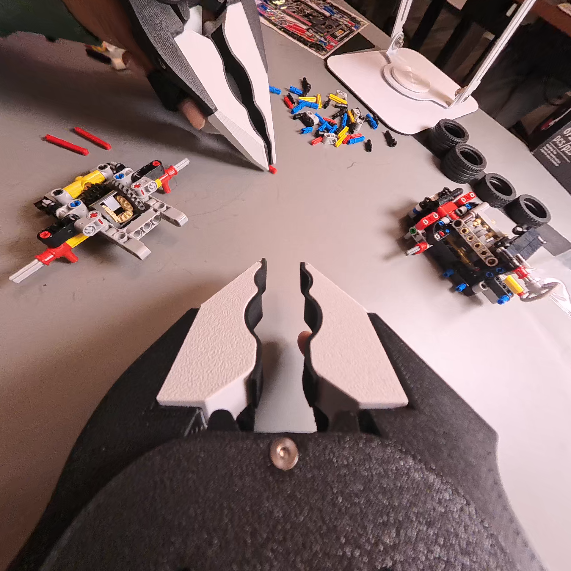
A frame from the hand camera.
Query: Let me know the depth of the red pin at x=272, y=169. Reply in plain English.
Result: About 8.9 in from the camera.
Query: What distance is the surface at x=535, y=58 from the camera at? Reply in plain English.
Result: I'd say 43.7 in.
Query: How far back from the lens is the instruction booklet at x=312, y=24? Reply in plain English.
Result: 14.8 in.
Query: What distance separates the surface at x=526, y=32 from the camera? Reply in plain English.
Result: I'd say 41.9 in.
